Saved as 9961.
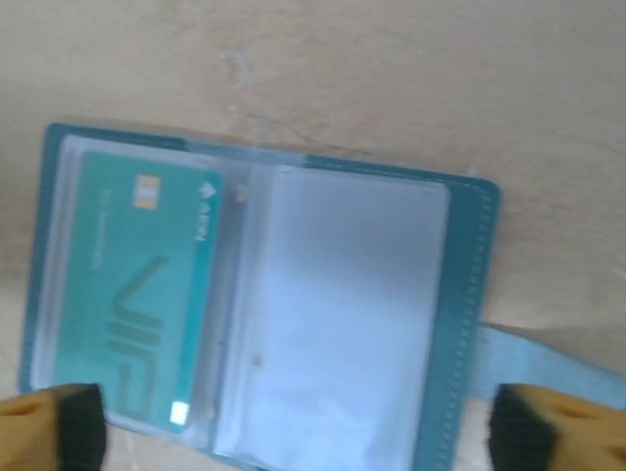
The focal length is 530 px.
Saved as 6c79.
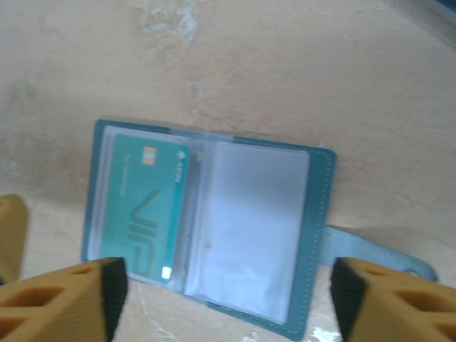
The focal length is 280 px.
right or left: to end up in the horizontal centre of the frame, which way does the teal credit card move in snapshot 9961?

right

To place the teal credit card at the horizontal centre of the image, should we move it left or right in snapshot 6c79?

right

